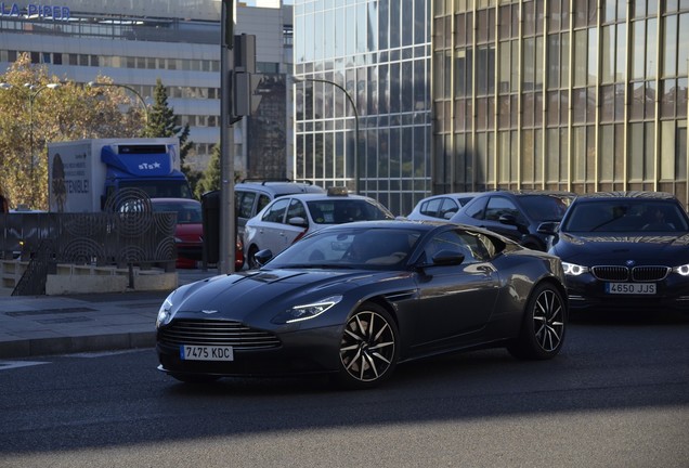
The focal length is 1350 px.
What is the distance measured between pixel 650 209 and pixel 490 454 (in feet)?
32.9

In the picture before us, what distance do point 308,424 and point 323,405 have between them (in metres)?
0.79

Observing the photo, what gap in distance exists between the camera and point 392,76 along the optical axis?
65.4m

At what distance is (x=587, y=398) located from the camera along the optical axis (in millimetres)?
9609

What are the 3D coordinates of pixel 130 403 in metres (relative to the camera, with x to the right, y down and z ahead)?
(-1.53, 1.22, 9.64)

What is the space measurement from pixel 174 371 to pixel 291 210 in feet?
48.5

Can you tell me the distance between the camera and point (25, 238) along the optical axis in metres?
26.9

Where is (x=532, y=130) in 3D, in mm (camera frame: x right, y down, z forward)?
(8008, -4408, 57312)

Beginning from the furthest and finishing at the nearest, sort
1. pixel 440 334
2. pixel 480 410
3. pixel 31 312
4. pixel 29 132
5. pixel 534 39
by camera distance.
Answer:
pixel 29 132
pixel 534 39
pixel 31 312
pixel 440 334
pixel 480 410

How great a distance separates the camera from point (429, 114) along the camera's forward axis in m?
63.3

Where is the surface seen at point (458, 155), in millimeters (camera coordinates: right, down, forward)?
(5217, -3585, 61406)

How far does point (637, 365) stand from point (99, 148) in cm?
2311

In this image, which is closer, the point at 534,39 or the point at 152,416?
the point at 152,416

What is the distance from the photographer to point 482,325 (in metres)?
11.4

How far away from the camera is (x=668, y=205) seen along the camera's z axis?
1705 centimetres

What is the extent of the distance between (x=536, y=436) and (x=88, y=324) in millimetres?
8048

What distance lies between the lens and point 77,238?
73.9ft

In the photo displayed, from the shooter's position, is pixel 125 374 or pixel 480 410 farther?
pixel 125 374

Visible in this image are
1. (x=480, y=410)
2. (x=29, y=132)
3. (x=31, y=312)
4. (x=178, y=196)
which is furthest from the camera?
(x=29, y=132)

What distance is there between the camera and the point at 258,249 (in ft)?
84.6

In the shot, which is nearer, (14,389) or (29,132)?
(14,389)

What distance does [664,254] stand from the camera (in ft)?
50.1

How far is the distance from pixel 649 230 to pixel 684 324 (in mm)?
1549
